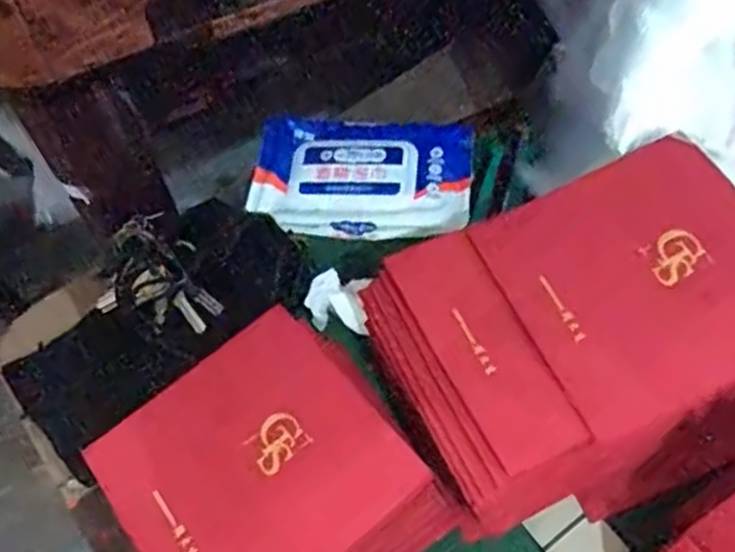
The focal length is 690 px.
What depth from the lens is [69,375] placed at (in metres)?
0.46

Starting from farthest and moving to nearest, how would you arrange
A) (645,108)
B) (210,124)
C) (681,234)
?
(210,124) → (645,108) → (681,234)

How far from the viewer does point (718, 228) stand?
1.206 feet

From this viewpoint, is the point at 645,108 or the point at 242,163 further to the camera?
the point at 242,163

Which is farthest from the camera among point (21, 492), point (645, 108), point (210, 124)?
point (21, 492)

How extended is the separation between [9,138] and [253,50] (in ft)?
2.97

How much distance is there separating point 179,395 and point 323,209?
0.585 ft

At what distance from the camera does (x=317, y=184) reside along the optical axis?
0.52m

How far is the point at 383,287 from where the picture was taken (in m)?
0.40

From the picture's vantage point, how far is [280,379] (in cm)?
39.2

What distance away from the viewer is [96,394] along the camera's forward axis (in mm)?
456

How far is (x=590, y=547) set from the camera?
0.40 metres

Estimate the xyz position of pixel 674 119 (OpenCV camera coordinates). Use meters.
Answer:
(0.180, -0.092, 0.407)

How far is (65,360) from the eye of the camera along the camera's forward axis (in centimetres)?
46.3

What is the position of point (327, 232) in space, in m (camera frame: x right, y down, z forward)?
(-0.029, -0.032, 0.504)

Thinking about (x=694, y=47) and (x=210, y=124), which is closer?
(x=694, y=47)

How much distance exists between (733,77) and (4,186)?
42.32 inches

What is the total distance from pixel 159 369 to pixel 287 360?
0.366ft

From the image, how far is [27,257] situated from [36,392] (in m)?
0.65

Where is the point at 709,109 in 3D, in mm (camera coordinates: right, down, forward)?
(198, -96, 401)

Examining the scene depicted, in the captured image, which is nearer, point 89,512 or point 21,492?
point 89,512

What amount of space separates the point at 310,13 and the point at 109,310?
236mm

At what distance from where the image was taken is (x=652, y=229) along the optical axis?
0.37 meters
